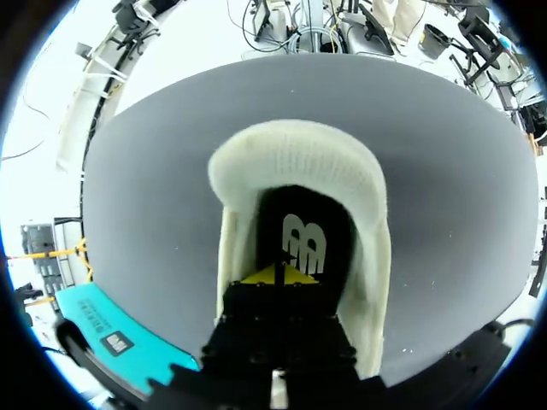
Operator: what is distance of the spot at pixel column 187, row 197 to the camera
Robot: The spot at pixel column 187, row 197 lies at roughly 172 millimetres from the camera.
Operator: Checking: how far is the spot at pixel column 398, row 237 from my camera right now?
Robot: The spot at pixel column 398, row 237 sits 131 millimetres from the camera.
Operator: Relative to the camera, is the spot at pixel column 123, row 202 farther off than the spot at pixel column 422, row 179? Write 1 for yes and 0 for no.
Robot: 1
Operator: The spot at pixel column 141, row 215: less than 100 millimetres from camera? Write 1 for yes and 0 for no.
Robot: 0
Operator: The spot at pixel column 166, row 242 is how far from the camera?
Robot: The estimated depth of the spot at pixel column 166, row 242 from the camera is 178 millimetres.
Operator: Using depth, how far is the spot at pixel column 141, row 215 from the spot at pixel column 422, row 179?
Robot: The distance separating the spot at pixel column 141, row 215 and the spot at pixel column 422, row 179 is roughly 323 millimetres.
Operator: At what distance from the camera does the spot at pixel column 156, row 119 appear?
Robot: The camera is separated from the spot at pixel column 156, row 119 by 189 millimetres.
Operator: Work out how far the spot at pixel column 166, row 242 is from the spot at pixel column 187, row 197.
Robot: From the spot at pixel column 166, row 242 to the spot at pixel column 187, row 197 it is 63 millimetres.
